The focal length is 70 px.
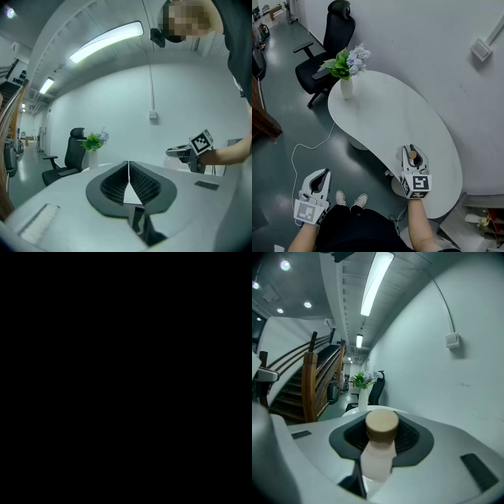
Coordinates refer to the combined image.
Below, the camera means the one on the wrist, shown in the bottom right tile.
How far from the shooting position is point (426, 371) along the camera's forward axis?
53.4cm

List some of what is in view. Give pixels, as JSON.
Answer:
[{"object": "small white bottle", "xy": [378, 456]}, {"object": "tan cork-like cap", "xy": [382, 424]}]

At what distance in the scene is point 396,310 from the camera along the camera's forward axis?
1130mm

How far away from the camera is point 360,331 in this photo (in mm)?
2462

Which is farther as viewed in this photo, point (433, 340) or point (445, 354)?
point (433, 340)

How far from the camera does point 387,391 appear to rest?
4.130ft

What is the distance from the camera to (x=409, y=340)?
0.770 m

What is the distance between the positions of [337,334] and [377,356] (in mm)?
4070

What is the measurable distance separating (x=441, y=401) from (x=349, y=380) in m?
4.323

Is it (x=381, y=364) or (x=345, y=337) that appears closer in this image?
(x=381, y=364)

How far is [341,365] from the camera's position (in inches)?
113.63

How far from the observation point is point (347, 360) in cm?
398.7

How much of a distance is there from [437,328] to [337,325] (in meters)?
2.522

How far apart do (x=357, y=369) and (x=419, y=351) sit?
13.240 feet

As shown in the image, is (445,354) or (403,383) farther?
(403,383)

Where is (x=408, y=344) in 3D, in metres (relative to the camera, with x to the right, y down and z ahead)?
(0.356, -0.392, 0.777)

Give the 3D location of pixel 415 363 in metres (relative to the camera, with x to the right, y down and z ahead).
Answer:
(0.370, -0.142, 0.656)

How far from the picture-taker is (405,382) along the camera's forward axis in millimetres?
804
